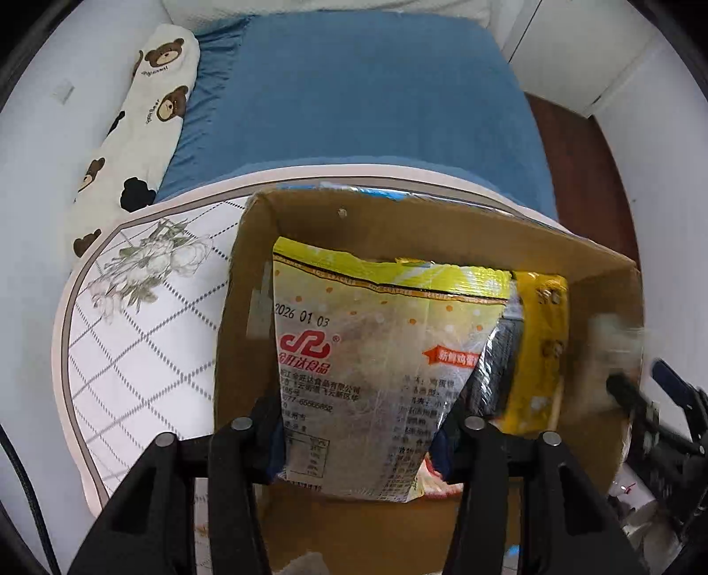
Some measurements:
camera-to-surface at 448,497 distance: 20.3 centimetres.
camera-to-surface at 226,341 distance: 12.7 centimetres.
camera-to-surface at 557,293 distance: 20.7 centimetres.
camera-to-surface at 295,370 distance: 8.4 centimetres.
